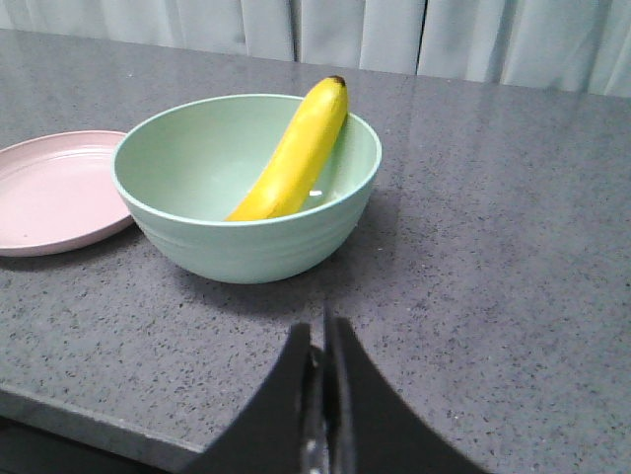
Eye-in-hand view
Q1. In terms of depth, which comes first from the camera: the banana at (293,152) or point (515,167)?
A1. banana at (293,152)

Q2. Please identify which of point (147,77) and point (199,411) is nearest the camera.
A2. point (199,411)

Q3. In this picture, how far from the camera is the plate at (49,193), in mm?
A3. 478

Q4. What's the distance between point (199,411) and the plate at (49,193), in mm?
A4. 299

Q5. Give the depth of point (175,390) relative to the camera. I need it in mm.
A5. 306

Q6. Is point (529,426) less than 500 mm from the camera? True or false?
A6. true

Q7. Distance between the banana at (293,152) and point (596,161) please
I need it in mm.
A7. 358

